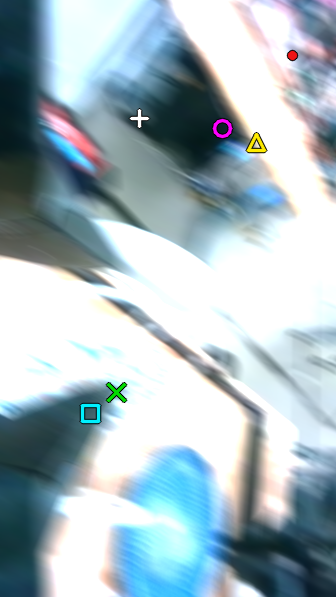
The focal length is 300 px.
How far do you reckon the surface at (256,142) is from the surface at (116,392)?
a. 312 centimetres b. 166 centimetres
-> b. 166 centimetres
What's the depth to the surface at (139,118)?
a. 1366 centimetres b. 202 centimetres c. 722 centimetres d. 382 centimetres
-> b. 202 centimetres
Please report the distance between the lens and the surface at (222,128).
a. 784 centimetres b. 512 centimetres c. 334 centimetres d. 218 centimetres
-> d. 218 centimetres
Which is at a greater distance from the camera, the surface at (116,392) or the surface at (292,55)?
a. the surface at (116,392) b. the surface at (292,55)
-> b. the surface at (292,55)
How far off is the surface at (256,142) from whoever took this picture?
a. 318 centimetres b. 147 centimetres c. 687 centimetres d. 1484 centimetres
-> b. 147 centimetres
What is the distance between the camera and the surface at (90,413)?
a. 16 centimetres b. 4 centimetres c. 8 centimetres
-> c. 8 centimetres
